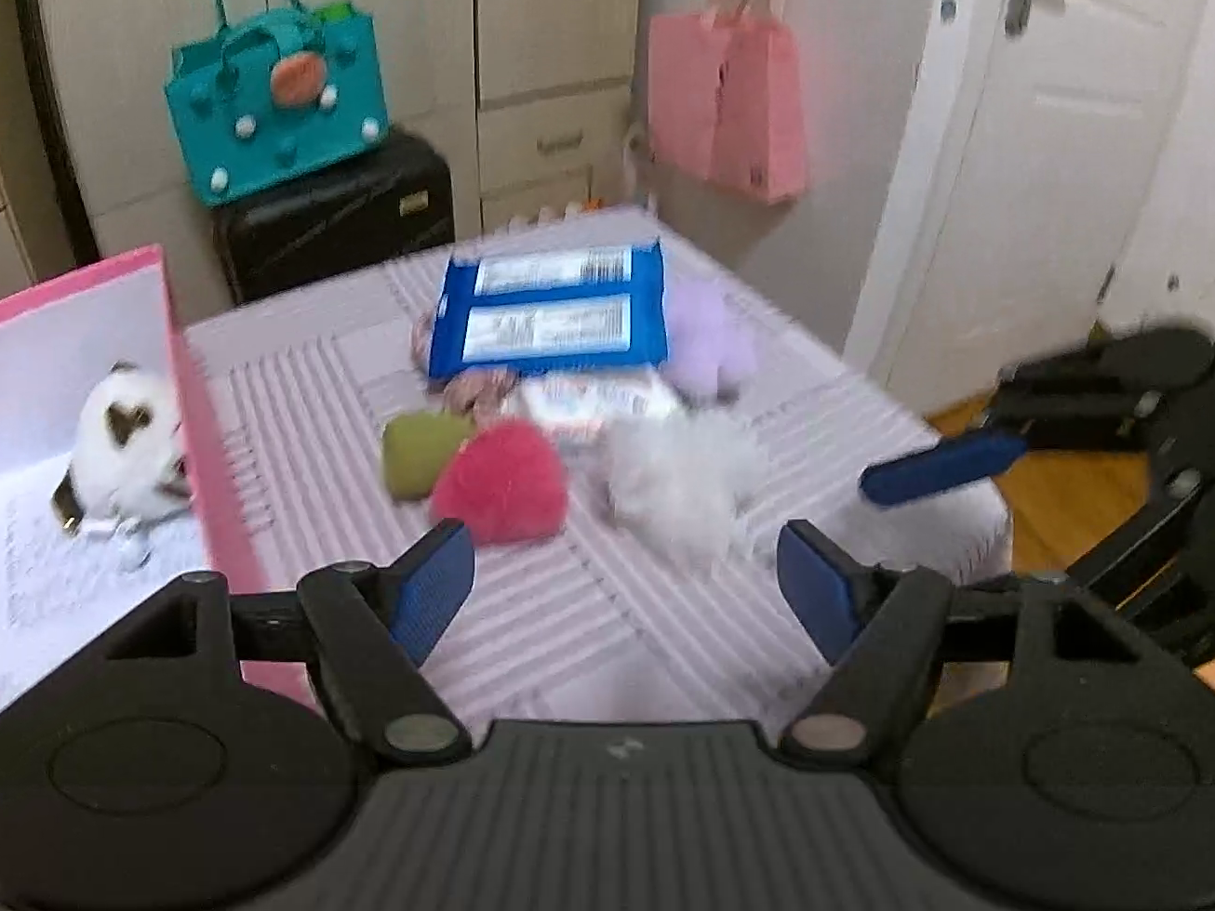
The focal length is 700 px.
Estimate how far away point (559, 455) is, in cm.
36.2
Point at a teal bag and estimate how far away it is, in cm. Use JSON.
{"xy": [279, 96], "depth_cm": 76.7}
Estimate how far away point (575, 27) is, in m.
1.180
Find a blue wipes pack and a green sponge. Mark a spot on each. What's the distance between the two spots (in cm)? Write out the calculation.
Blue wipes pack: pixel (564, 310), depth ≈ 37.5 cm
Green sponge: pixel (419, 444), depth ≈ 31.5 cm
Gap across the image ≈ 9.3 cm
Depth gap = 37.5 − 31.5 = 6.0 cm
Distance = √(gap across the image² + depth gap²) = √(9.3² + 6.0²) = 11.1 cm
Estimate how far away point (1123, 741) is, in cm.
4.8
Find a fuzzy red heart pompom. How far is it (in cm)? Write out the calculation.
Location: (501, 486)
Edges: (434, 491), (565, 474)
Size in the image = √((565 − 434)² + (491 − 474)²) = 132 px
Real size ≈ 6.1 cm
Depth = focal length × real size / size in the image = 700 × 6.1 / 132 = 32.3 cm
